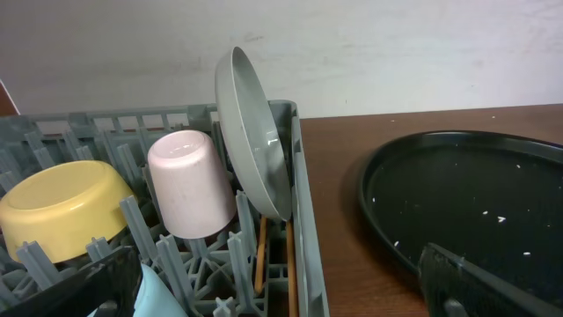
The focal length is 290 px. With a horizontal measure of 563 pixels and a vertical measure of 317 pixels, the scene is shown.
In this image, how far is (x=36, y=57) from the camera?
1.815 feet

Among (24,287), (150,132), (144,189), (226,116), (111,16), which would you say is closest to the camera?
(226,116)

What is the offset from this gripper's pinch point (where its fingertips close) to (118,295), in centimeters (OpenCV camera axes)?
(-4.7, 0.6, -1.3)

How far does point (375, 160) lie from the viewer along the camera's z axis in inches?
16.83

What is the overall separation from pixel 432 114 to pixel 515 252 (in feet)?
1.233

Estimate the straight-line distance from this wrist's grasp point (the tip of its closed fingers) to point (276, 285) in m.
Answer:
0.180

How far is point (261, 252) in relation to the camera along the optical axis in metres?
0.278

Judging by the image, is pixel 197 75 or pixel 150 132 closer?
pixel 150 132

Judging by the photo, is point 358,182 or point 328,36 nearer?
point 358,182

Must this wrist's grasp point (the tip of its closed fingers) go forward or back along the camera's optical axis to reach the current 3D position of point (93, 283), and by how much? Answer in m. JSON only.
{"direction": "back", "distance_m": 0.023}

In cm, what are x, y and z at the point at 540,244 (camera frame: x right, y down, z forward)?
(27.0, 8.9, 29.6)

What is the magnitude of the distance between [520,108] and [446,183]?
385 millimetres

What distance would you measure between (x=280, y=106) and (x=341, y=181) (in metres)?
0.142

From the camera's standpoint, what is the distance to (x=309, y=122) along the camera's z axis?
0.603m

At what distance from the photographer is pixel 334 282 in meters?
0.276

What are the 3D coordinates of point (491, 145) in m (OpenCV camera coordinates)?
(0.342, -0.022, 0.464)

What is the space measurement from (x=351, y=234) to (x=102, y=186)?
0.867 ft

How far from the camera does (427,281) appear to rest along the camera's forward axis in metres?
0.089

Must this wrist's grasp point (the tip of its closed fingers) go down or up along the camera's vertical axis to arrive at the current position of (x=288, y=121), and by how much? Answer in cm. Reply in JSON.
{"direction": "up", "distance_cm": 8.9}

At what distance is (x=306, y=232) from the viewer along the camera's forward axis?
195 mm

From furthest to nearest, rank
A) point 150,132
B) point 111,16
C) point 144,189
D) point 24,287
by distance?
1. point 111,16
2. point 150,132
3. point 144,189
4. point 24,287

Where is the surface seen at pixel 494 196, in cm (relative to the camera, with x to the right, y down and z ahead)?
(27.2, 4.8, 36.3)

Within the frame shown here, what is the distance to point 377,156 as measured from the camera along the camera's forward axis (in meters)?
0.434

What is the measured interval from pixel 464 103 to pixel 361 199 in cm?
42.9

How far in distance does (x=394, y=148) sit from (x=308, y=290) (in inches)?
13.87

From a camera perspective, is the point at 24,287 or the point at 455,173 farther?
the point at 455,173

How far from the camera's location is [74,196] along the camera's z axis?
254 mm
